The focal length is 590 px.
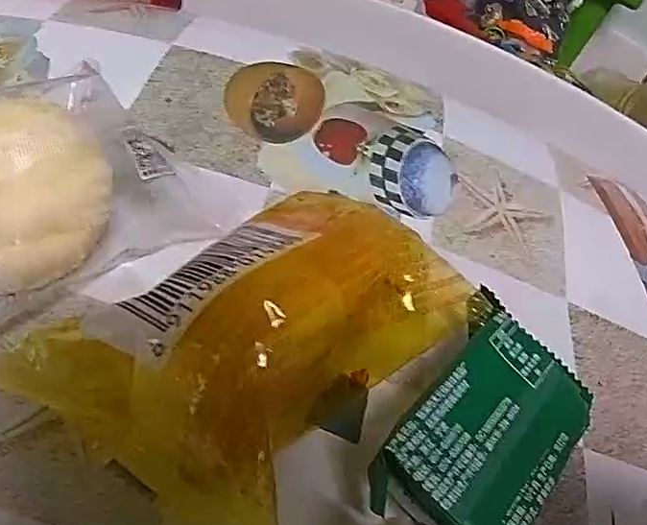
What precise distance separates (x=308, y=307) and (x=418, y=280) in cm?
4.1

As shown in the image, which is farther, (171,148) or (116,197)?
(171,148)

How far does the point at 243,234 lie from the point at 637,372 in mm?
171

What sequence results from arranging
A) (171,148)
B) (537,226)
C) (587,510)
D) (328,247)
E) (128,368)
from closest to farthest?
(128,368)
(328,247)
(587,510)
(171,148)
(537,226)

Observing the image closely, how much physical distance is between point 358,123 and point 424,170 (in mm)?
34

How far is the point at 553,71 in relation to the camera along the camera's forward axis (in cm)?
48.1

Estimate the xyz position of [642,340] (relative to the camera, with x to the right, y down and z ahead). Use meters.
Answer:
(0.137, 0.026, 0.227)

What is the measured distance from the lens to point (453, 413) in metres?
0.135

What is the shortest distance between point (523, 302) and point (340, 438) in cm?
10.1

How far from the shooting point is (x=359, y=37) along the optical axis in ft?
1.012

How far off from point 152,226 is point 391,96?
0.444 feet

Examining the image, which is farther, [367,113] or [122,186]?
[367,113]

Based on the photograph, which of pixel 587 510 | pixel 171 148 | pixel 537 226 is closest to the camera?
pixel 587 510

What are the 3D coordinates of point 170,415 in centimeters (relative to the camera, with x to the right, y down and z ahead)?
(-2.8, 2.7, 10.3)

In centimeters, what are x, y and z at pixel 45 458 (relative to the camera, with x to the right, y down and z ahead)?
(-6.5, 4.2, 12.0)

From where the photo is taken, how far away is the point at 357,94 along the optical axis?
0.845 ft

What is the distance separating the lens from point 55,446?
123 mm

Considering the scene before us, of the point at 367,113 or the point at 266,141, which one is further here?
the point at 367,113

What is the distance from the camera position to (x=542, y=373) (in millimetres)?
157

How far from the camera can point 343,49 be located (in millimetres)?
312

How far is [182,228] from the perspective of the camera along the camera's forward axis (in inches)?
7.29

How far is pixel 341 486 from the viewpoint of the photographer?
0.458ft

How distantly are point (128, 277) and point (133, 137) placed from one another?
0.133ft
